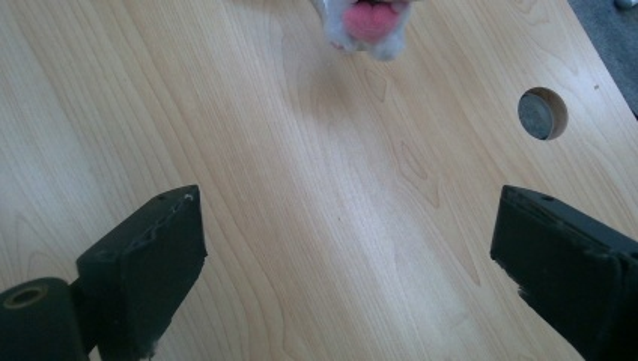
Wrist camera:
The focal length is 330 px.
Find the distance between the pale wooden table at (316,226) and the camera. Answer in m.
Looks like 0.255 m.
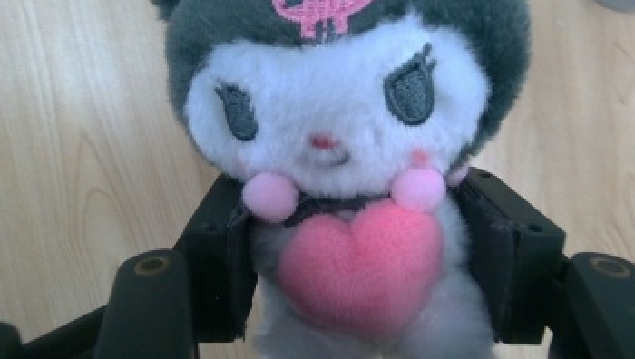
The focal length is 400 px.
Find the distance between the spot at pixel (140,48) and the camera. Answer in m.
Looks like 0.205 m.
